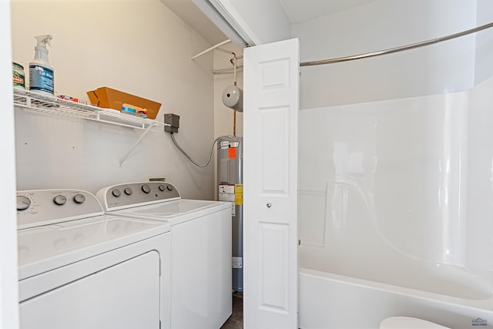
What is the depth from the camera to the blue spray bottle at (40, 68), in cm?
104.9
